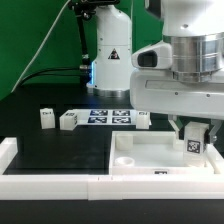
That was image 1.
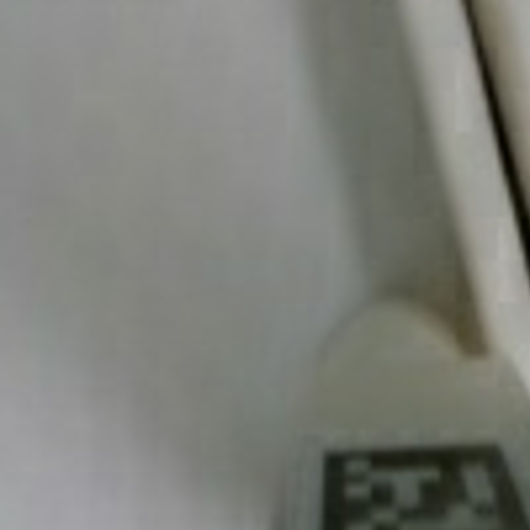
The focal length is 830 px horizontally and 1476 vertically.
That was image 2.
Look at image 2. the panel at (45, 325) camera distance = 14.5 cm
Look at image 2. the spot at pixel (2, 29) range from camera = 14.2 cm
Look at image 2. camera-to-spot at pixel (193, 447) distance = 14.4 cm
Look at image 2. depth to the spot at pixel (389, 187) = 13.8 cm
